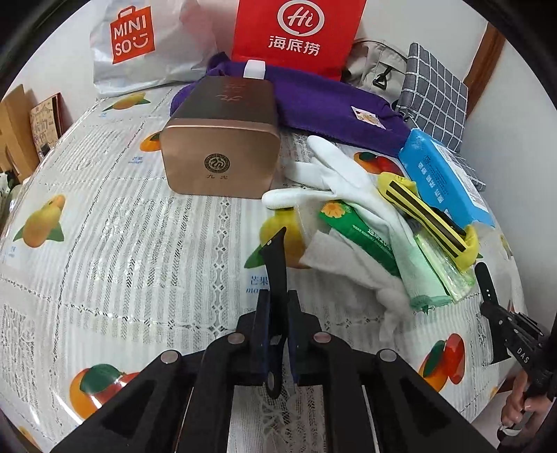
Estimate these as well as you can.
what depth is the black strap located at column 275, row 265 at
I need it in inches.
About 4.8 in.
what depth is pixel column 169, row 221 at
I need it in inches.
About 5.6 in.
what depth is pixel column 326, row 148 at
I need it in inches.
About 6.9 in.
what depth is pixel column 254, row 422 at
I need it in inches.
About 3.4 in.
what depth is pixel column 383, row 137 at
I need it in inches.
About 9.3 in.
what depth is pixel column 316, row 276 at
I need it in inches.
About 5.6 in.
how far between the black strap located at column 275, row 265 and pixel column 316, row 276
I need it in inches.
1.4 in
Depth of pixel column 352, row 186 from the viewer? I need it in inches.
6.2 in from the camera.
